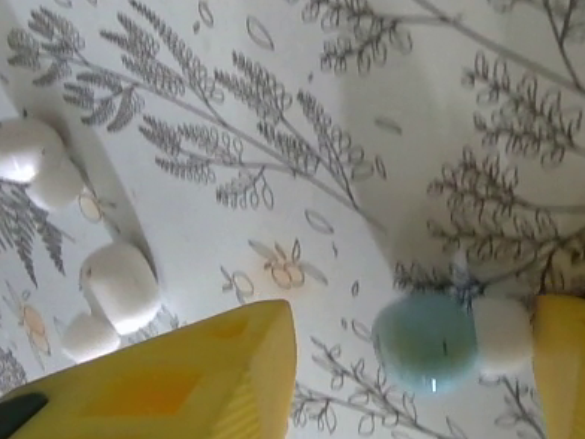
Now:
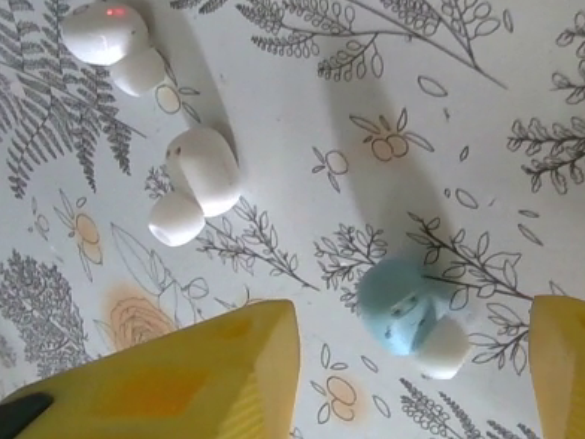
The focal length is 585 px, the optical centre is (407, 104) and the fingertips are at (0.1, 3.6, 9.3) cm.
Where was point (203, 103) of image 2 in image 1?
[120, 215]
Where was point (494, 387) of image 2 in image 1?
out of view
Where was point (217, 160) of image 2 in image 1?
[130, 279]
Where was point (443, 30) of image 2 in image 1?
[323, 170]
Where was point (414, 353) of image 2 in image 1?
out of view
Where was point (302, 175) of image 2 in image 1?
[214, 292]
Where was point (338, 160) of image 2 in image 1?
[243, 282]
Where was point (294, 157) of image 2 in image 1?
[205, 275]
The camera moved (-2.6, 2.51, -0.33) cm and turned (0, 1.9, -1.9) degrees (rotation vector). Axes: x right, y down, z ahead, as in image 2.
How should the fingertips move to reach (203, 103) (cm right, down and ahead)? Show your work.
Same point in image 1: (120, 215)
Lens distortion: small
Corrected for the turn = (120, 215) rotated by (0, -1.9, 1.9) degrees = (92, 207)
Shift in x = 92 - 203 = -111 px
Pixels from centre = 92 - 407 = -315 px
Depth = (focal length * move right - pixels from centre * move ahead) / shift = (585 * (-2.6) - (-315) * (-0.33)) / (-111) = (-1521 - 103.95) / (-111) = -1624.95 / (-111) = 14.6 cm
Right of the camera = (x - centre x) * depth / focal length = (203 - 407) * 14.6 / 585 = -5.1 cm
Down from the camera = (y - centre y) * depth / focal length = (103 - 104) * 14.6 / 585 = 0.0 cm
From the fingertips = (right, down, depth) - fingertips = (-5.1, 0.0, 14.6) - (0.1, 3.6, 9.3) = (-5.2, -3.6, 5.3) cm
Is that point where the fingertips would close? no
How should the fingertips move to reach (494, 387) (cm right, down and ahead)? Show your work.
Same point in image 1: out of view, so can't triangulate
Depth by eye: about 12.7 cm
Right of the camera = (x - centre x) * depth / focal length = (494 - 407) * 12.7 / 585 = 1.9 cm
Down from the camera = (y - centre y) * depth / focal length = (387 - 104) * 12.7 / 585 = 6.1 cm
From the fingertips = (right, down, depth) - fingertips = (1.9, 6.1, 12.7) - (0.1, 3.6, 9.3) = (1.8, 2.5, 3.4) cm
Is that point where the fingertips would close? no
